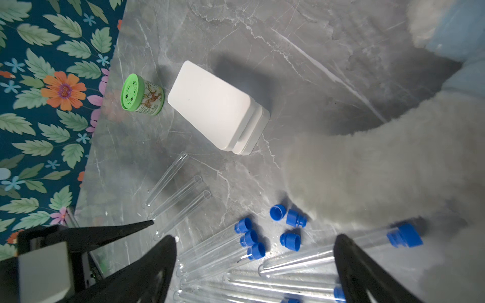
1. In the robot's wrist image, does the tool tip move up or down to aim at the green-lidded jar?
up
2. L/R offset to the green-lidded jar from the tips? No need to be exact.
left by 21 cm
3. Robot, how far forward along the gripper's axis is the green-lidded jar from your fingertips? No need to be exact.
26 cm
